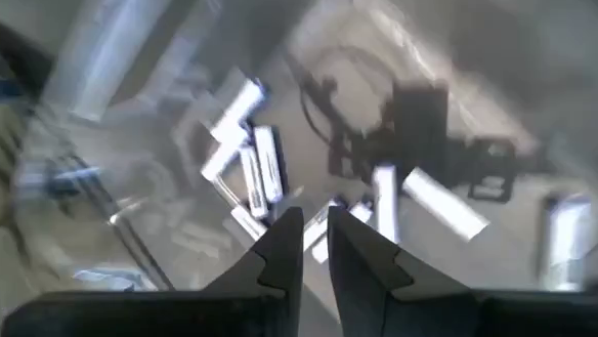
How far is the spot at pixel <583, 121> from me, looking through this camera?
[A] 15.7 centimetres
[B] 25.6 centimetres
[A]
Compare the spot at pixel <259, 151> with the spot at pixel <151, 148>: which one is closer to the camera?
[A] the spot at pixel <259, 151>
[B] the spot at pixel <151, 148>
[A]
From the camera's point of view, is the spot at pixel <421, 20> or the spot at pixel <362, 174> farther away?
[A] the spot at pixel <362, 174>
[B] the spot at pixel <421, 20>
[A]
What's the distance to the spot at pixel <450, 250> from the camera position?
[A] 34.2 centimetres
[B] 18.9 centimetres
[B]
